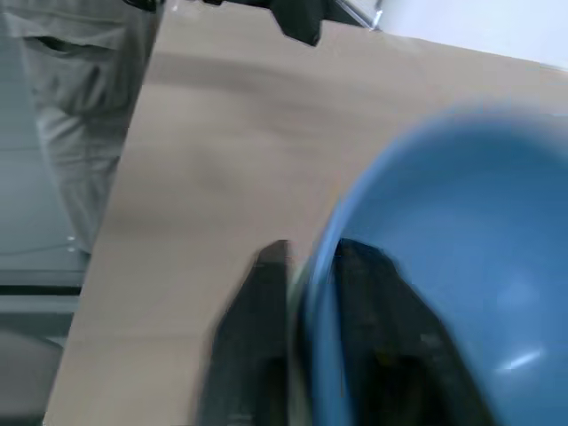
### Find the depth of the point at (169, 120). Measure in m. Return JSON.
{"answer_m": 0.313}

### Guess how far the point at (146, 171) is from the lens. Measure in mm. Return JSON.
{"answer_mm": 266}

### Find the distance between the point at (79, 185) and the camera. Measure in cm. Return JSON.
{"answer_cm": 82.5}

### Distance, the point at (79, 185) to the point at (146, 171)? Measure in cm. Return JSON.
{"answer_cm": 67.3}

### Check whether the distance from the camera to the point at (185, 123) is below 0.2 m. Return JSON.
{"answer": false}

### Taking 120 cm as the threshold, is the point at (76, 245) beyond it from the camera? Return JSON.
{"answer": false}

